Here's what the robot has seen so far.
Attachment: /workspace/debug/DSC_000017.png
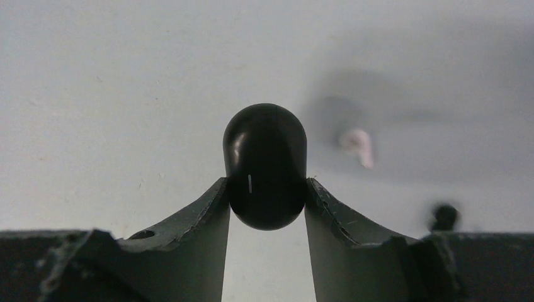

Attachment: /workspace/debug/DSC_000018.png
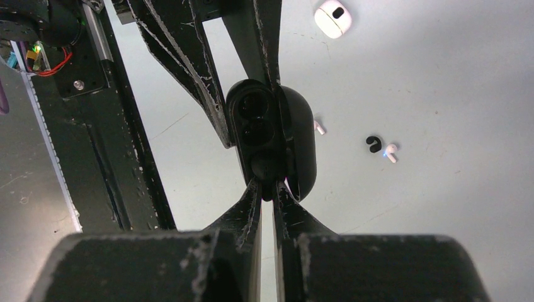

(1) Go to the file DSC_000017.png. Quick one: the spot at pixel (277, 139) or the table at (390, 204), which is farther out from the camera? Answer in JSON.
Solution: {"result": "table at (390, 204)"}
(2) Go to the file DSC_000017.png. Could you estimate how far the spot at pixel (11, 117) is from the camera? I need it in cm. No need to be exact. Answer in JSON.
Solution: {"result_cm": 17}
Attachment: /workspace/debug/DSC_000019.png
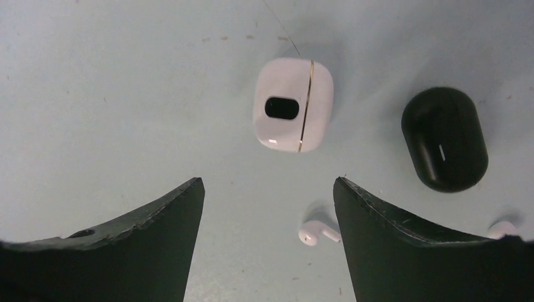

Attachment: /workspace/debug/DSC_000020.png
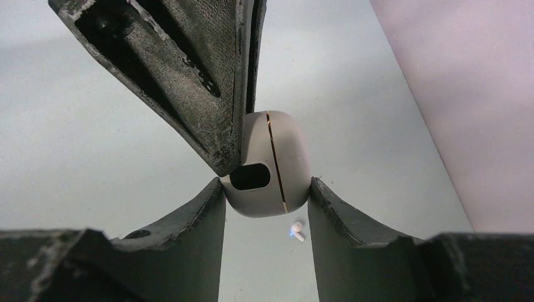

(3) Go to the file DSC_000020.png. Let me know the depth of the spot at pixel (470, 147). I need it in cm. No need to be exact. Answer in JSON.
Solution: {"result_cm": 49}
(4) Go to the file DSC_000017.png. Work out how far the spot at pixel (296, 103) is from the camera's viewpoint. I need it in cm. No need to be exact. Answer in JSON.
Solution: {"result_cm": 17}
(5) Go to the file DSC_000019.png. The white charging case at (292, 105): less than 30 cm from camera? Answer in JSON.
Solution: {"result": true}
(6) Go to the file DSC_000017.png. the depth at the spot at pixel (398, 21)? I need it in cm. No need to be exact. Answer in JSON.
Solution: {"result_cm": 15}
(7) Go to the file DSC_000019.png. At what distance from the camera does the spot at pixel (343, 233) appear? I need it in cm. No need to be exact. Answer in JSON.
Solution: {"result_cm": 13}
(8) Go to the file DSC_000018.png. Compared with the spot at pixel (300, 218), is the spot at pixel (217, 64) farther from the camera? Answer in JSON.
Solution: {"result": true}
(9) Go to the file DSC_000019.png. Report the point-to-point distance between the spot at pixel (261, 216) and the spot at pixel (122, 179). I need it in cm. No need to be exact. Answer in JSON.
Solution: {"result_cm": 10}
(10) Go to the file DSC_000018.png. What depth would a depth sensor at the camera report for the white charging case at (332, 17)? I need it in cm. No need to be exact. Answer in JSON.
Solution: {"result_cm": 39}
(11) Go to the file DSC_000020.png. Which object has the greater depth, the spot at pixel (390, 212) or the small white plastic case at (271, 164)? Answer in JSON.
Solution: {"result": "spot at pixel (390, 212)"}
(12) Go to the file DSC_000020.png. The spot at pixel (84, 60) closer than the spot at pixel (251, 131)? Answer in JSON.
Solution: {"result": false}
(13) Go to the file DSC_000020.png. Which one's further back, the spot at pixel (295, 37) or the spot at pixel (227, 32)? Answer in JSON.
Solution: {"result": "spot at pixel (295, 37)"}
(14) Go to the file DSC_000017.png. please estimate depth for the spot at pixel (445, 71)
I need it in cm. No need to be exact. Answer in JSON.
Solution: {"result_cm": 17}
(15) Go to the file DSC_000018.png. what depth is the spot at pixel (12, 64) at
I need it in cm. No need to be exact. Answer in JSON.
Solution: {"result_cm": 41}
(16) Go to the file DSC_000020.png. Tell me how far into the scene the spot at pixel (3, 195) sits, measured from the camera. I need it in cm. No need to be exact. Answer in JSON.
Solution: {"result_cm": 31}
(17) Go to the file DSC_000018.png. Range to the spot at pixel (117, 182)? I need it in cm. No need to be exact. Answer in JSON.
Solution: {"result_cm": 42}
